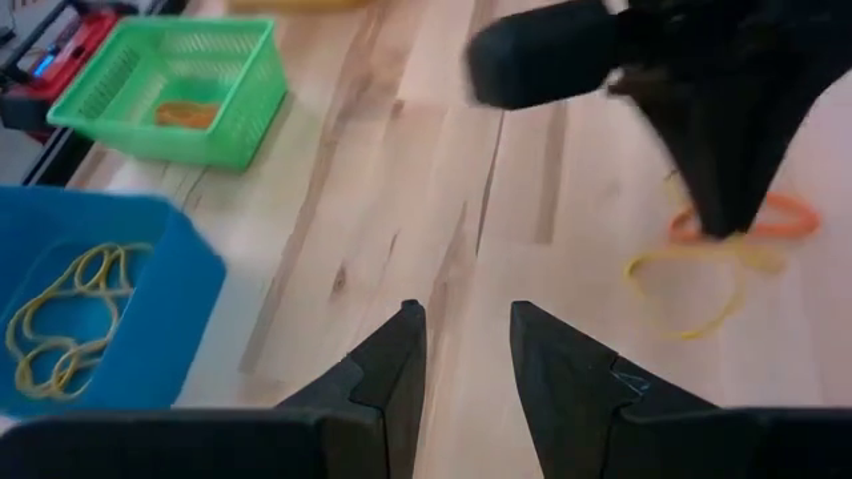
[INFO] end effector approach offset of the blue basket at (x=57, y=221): 19.3 centimeters.
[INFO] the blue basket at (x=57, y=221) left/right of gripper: Left.
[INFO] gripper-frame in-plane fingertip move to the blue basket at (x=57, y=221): Left 27.5 centimeters / down 3.3 centimeters.
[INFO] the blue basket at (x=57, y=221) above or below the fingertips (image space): Above.
